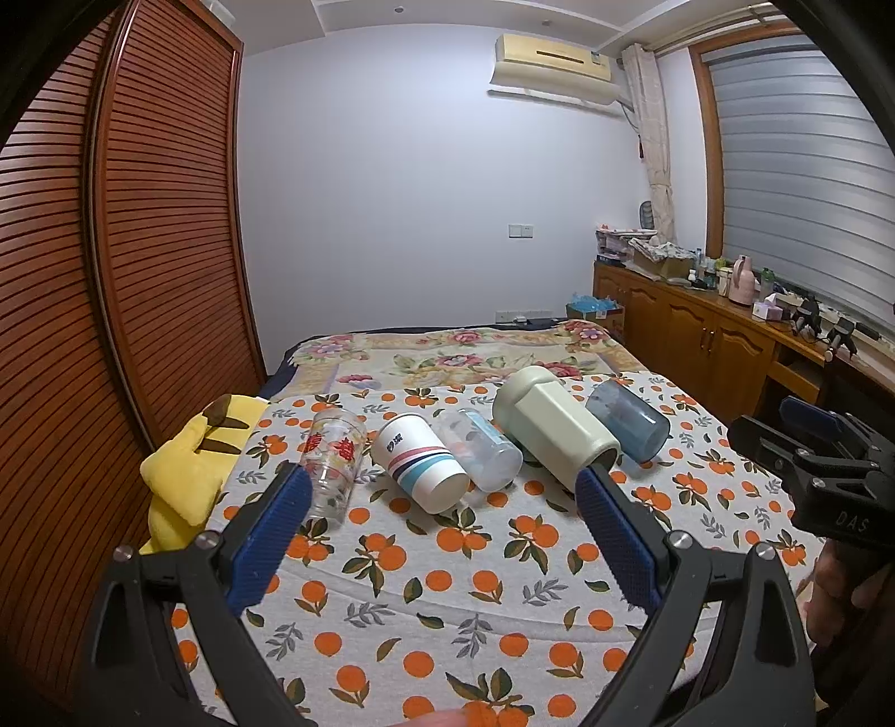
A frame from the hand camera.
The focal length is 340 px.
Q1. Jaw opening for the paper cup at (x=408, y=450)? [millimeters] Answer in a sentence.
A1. It's about 57 mm across.

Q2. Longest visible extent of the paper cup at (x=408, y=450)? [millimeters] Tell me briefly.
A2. Around 101 mm long.

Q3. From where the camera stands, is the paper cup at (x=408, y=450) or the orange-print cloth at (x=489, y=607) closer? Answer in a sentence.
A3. That's the orange-print cloth.

